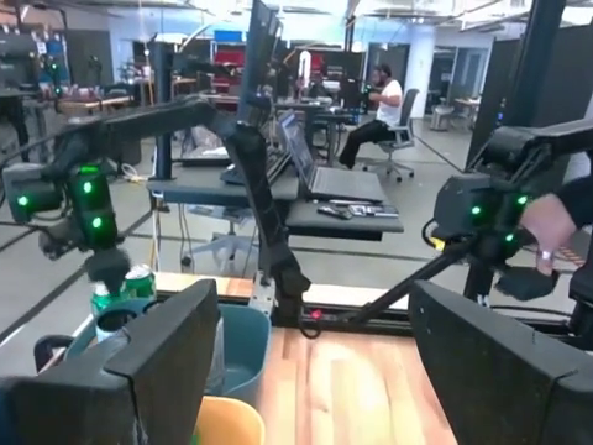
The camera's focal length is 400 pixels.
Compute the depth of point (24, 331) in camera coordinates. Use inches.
78.2 inches.
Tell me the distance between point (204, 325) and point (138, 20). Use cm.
533.0 centimetres.
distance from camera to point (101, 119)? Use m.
0.555 metres.
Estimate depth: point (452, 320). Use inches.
3.4 inches.
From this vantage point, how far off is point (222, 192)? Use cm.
117.9 centimetres.
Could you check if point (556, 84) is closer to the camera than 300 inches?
Yes.
